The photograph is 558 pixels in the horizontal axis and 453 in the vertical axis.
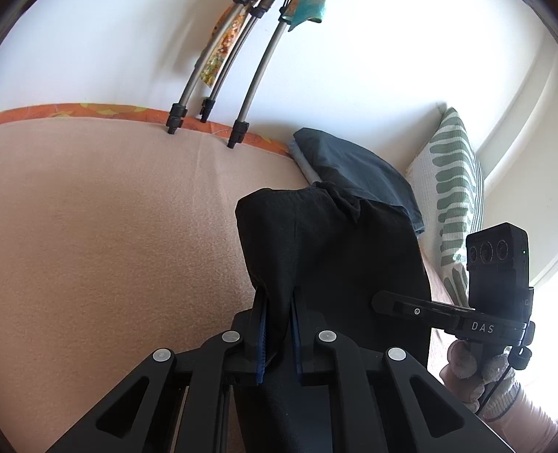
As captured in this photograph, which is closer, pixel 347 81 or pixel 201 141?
pixel 201 141

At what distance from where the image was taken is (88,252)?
0.450ft

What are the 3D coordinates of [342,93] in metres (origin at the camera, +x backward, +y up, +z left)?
(-0.448, 0.316, -0.148)

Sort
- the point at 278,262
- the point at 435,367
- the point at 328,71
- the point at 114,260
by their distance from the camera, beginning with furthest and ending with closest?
the point at 328,71 > the point at 435,367 > the point at 114,260 > the point at 278,262

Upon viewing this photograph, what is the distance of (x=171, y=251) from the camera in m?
0.184

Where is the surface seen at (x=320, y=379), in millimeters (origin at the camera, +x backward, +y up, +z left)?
(-62, -52, -14)

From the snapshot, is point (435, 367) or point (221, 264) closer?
point (221, 264)

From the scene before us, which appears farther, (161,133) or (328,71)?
(328,71)

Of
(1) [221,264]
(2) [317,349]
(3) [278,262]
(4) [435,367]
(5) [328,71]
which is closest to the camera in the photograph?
(2) [317,349]

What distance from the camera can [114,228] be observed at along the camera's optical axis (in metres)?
0.166

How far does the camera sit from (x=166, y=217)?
206mm

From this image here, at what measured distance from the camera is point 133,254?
16.2 centimetres

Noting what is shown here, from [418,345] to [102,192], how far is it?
1.101ft

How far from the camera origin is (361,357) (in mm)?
67

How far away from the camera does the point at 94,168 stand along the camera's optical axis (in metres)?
0.193

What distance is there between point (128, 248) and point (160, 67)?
14.02 inches

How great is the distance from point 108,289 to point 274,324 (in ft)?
0.434

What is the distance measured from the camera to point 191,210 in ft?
0.754

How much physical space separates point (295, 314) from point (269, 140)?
1.524 ft

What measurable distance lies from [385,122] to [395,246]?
20.84 inches

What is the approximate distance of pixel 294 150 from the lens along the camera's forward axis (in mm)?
454

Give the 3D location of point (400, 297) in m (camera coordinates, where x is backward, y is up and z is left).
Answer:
(-0.154, -0.056, -0.097)

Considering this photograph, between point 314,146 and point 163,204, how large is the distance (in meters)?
0.300
